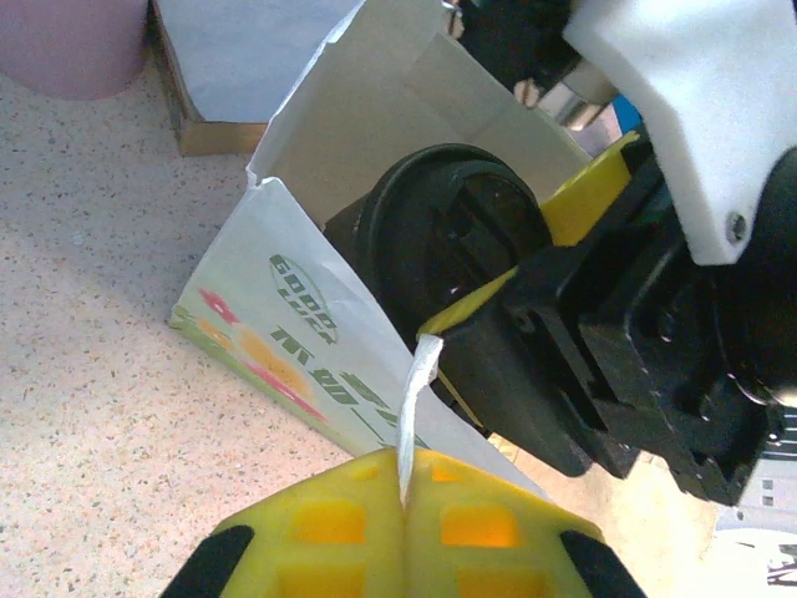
how much to move the arm left or right and up or down so it lines up with the pink cup
1. 208 mm to the left, then 75 mm up
2. 208 mm to the right, then 75 mm down
3. 208 mm to the right, then 75 mm up
4. 208 mm to the left, then 75 mm down
1

